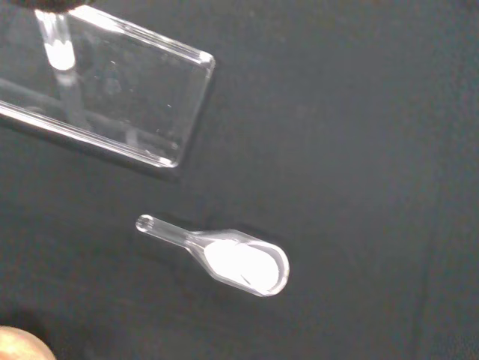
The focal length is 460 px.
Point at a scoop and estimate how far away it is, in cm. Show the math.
Pixel: (224, 258)
Endpoints: (137, 221), (287, 278)
Size in the image = √((287 - 137)² + (278 - 221)²) = 160 px
Real size ≈ 10.9 cm
Distance from the camera = focal length × real size / size in the image = 460 × 10.9 / 160 = 31.3 cm
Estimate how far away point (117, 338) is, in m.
0.29
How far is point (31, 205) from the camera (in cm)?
29.7
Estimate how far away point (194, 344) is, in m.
0.30
